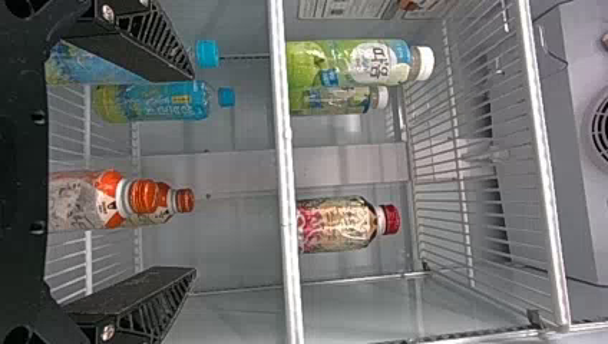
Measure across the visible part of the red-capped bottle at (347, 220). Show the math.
Real size ≈ 6.2 cm
Endpoints: (346, 196), (350, 249)
Size in the image = √((350 - 346)² + (249 - 196)²) = 53 px
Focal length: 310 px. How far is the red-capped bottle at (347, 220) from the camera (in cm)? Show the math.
Depth = focal length · real size / size in the image = 310 · 6.2 / 53 = 36.3 cm
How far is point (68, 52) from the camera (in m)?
0.326
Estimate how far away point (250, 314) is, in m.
0.476
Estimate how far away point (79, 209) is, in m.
0.310
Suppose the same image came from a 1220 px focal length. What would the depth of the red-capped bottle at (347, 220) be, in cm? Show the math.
Depth = focal length · real size / size in the image = 1220 · 6.2 / 53 = 142.7 cm
